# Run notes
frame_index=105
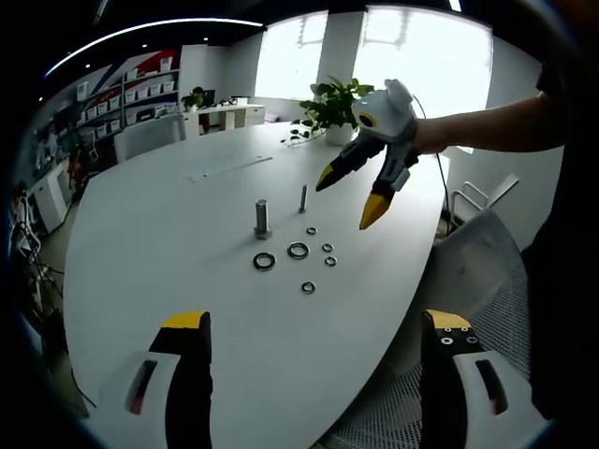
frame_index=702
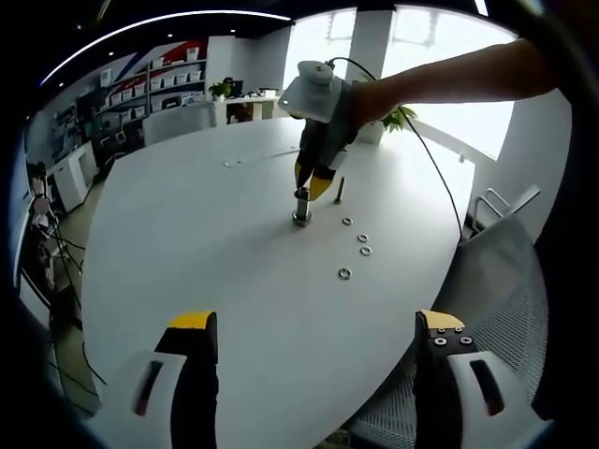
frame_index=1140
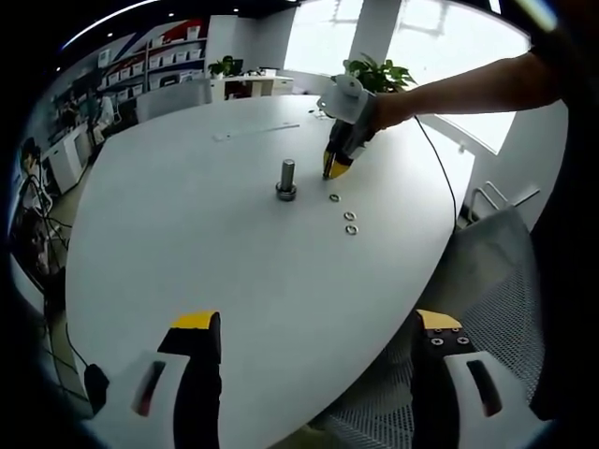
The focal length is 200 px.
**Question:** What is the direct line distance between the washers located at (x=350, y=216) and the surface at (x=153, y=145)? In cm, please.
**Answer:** 61.2 cm.

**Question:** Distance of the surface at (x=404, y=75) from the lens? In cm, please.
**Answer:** 62.7 cm.

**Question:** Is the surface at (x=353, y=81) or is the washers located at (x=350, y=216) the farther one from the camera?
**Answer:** The washers located at (x=350, y=216).

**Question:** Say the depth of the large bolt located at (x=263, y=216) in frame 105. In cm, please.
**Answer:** 31.4 cm.

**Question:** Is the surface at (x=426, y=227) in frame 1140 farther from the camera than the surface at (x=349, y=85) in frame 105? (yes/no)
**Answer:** No.

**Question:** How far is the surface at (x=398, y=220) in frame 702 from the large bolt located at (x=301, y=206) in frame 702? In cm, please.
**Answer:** 21.8 cm.

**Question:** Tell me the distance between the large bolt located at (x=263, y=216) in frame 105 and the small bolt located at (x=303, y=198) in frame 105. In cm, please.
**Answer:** 11.1 cm.

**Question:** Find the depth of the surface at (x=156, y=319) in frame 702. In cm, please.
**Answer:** 17.8 cm.

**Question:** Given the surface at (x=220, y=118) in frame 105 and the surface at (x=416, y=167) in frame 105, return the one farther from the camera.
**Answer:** The surface at (x=220, y=118) in frame 105.

